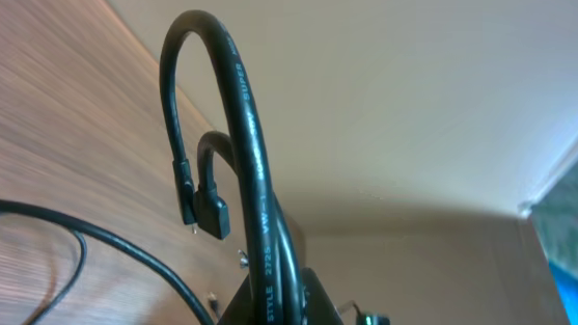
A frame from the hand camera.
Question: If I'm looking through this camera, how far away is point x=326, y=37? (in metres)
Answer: 0.506 m

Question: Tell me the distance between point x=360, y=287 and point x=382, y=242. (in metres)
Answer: 0.181 m

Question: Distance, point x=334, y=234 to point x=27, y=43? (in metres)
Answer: 1.122 m

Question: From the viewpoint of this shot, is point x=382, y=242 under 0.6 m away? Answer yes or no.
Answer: no

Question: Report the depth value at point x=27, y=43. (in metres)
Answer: 0.346 m

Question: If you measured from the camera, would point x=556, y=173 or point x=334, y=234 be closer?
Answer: point x=556, y=173

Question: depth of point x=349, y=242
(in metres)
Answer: 1.283 m

